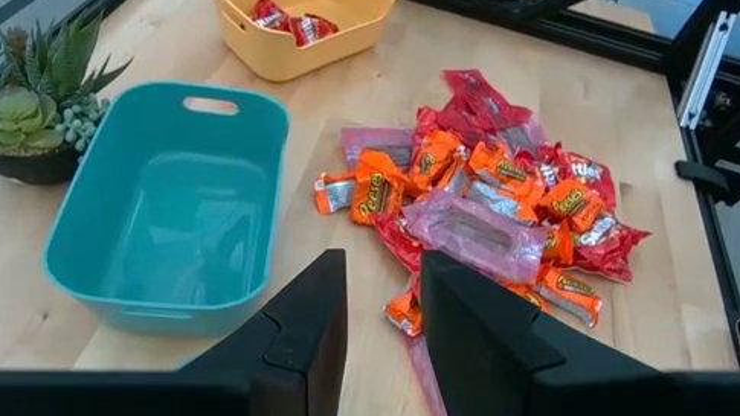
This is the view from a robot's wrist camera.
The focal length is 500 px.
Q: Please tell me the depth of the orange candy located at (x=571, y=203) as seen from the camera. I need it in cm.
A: 47.8
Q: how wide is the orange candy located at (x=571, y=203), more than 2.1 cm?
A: Yes.
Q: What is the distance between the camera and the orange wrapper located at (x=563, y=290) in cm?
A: 42.5
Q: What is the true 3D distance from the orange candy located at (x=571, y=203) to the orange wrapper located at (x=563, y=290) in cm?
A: 9.5
